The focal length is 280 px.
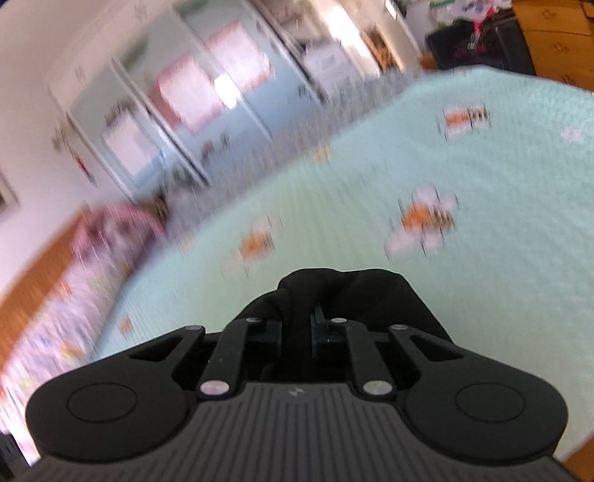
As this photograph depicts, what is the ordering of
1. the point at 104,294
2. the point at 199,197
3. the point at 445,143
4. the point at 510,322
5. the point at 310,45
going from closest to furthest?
the point at 510,322 < the point at 445,143 < the point at 104,294 < the point at 199,197 < the point at 310,45

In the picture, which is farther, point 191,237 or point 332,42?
point 332,42

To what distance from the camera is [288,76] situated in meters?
2.105

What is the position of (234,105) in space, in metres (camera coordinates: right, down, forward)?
(-0.579, -1.193, 2.174)

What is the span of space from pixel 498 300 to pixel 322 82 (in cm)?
237.8

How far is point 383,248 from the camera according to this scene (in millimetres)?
373

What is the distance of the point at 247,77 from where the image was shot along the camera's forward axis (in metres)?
2.060

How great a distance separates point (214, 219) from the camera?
1.019m

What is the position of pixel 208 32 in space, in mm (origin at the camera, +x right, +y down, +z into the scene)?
(-792, -1800, 1777)

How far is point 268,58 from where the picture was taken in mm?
1997

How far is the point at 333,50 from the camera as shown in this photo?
6.441ft

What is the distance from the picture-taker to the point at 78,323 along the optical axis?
29.48 inches

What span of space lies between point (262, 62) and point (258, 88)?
0.794ft

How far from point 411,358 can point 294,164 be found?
0.902 meters

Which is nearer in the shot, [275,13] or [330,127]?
[330,127]

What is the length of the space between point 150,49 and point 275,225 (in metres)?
2.375

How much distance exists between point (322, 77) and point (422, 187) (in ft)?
7.004

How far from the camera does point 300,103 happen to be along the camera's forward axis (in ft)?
7.366

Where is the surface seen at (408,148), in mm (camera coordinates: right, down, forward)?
(233, -199, 538)

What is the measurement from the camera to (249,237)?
2.247ft

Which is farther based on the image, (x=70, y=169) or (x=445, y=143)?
(x=70, y=169)

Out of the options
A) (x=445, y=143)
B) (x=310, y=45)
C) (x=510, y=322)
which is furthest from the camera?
(x=310, y=45)

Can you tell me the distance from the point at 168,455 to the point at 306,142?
3.651ft
